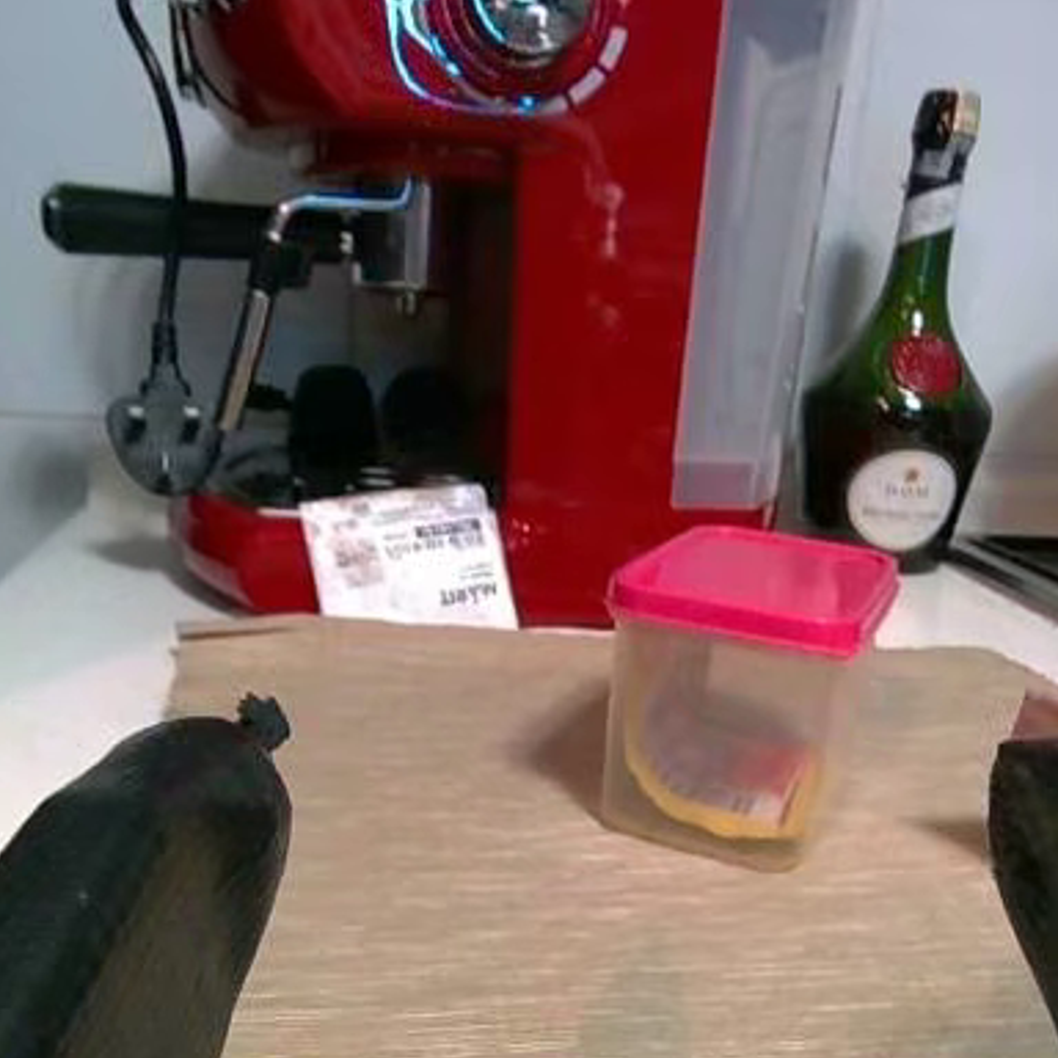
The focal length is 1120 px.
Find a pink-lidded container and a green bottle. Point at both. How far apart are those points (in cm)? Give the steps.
Pink-lidded container: pixel (745, 692), depth ≈ 26.1 cm
Green bottle: pixel (896, 367), depth ≈ 56.3 cm
Offset across the image ≈ 20.1 cm
Depth offset = 56.3 - 26.1 = 30.2 cm
Straight-line distance = √(offset across the image² + depth offset²) = √(20.1² + 30.2²) = 36.3 cm
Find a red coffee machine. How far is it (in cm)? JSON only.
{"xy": [513, 268], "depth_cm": 41.4}
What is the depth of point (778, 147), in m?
0.421
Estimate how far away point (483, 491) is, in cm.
43.6
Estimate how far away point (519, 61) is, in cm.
37.8
